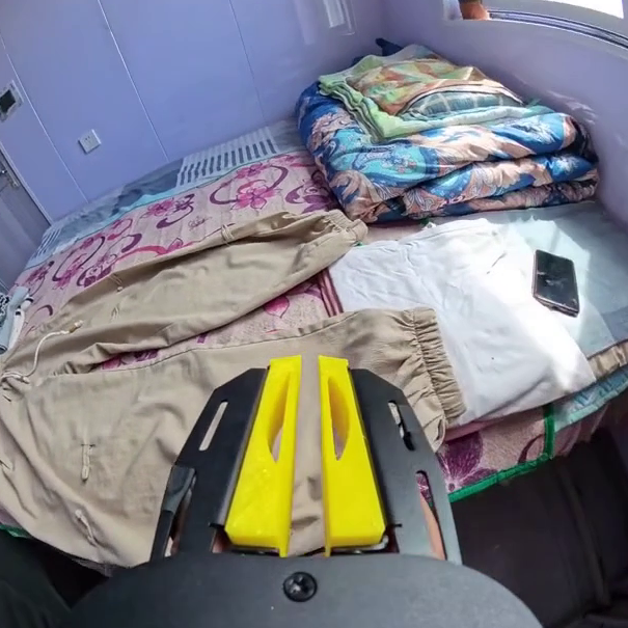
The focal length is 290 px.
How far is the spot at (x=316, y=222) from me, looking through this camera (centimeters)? 61.7
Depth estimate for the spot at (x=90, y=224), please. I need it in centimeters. 116.8
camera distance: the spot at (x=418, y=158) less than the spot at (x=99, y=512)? No
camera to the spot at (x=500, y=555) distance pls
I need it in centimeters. 56.5
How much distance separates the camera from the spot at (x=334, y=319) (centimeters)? 43.9
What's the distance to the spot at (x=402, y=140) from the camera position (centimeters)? 62.6
